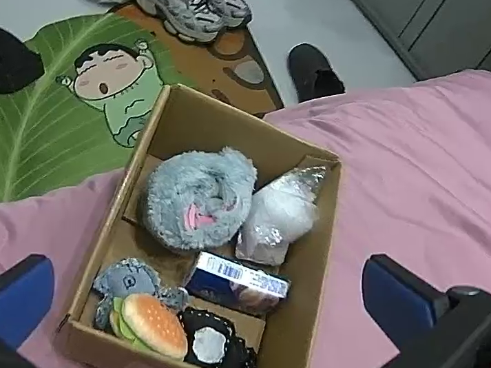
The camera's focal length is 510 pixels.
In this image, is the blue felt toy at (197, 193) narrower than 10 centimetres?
Yes
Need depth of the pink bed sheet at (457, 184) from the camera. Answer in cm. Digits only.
52.7
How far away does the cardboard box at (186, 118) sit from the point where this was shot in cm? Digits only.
39.2
